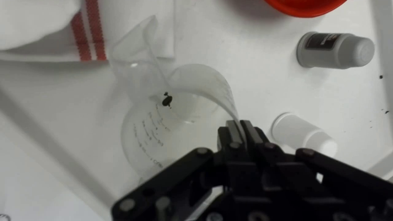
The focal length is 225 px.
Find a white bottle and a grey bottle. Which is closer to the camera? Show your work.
White bottle: at (295, 132), depth ≈ 28.4 cm
Grey bottle: at (325, 50), depth ≈ 25.1 cm
Compare the depths: 25.1 < 28.4
Answer: grey bottle
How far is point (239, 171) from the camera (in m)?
0.099
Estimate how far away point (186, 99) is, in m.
0.257
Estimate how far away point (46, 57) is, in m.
0.177
